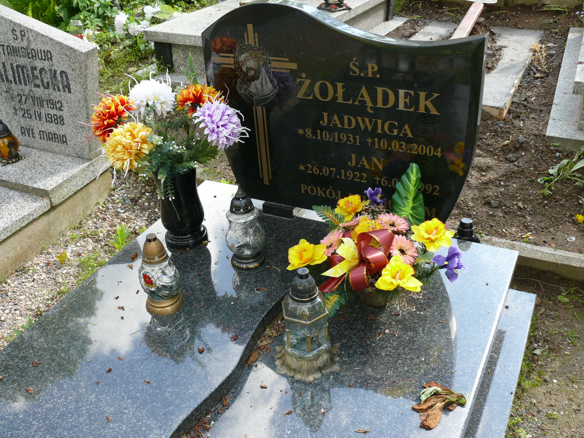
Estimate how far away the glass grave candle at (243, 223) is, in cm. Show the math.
Edge pixels: (240, 186), (240, 270)
True span ≈ 26.2 cm
Span in the image = 270 − 186 = 84 px
Focal length ≈ 590 px
Depth = focal length × true span ÷ span in the image = 590 × 26.2 ÷ 84 = 184.0 cm
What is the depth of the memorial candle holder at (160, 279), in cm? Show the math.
Edge pixels: (148, 233), (168, 314)
True span ≈ 23.6 cm
Span in the image = √((168 − 148)² + (314 − 233)²) = 83 px
Depth = focal length × true span ÷ span in the image = 590 × 23.6 ÷ 83 = 167.8 cm
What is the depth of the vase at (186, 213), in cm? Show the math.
Edge pixels: (175, 176), (188, 248)
True span ≈ 24.6 cm
Span in the image = √((188 − 175)² + (248 − 176)²) = 73 px
Depth = focal length × true span ÷ span in the image = 590 × 24.6 ÷ 73 = 198.8 cm
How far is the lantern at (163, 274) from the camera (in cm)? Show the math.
Edge pixels: (148, 233), (168, 314)
True span ≈ 23.7 cm
Span in the image = √((168 − 148)² + (314 − 233)²) = 83 px
Depth = focal length × true span ÷ span in the image = 590 × 23.7 ÷ 83 = 168.5 cm
